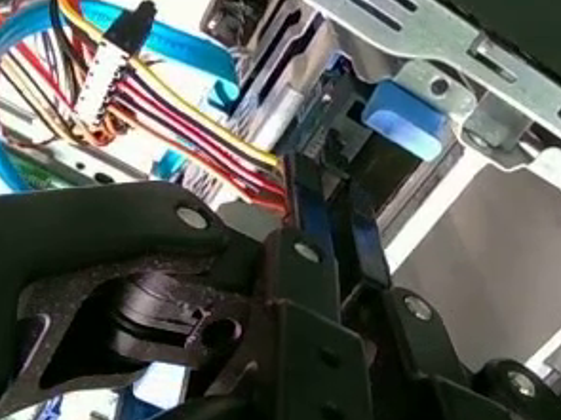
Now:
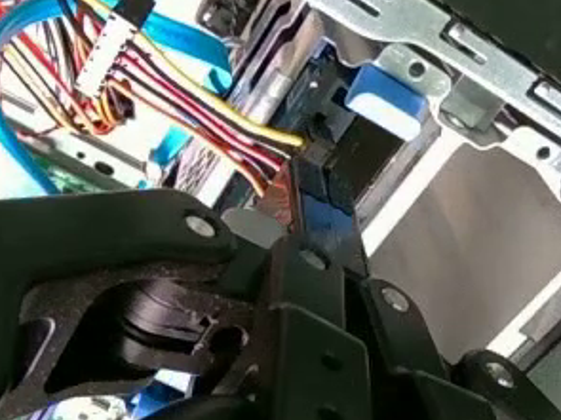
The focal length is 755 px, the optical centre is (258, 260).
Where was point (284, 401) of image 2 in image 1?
on the gripper
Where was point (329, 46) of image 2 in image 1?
[344, 58]
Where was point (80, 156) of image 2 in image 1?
[80, 167]
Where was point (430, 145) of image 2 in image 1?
[452, 165]
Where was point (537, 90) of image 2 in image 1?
out of view
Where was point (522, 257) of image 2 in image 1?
[542, 280]
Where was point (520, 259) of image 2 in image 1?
[540, 281]
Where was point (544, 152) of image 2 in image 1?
out of view
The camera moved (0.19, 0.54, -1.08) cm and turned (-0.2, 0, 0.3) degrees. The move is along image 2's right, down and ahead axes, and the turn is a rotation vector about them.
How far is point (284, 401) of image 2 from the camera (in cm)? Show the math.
Match in image 1: it moves with the camera, so can't triangulate
Estimated depth ~ 8.3 cm
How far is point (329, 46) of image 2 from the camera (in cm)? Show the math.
Match in image 1: (344, 58)
Lens distortion: small
Without the rotation = (344, 58) rotated by (0.2, 0, -0.3) degrees = (343, 55)
Disparity in x = 343 - 329 = 14 px
Pixels from centre = 343 - 258 = 85 px
Depth = (focal length * move right - pixels from centre * move ahead) / disparity = (755 * 0.19 - 85 * (-1.08)) / 14 = (143.45 - (-91.8)) / 14 = 235.25 / 14 = 16.8 cm
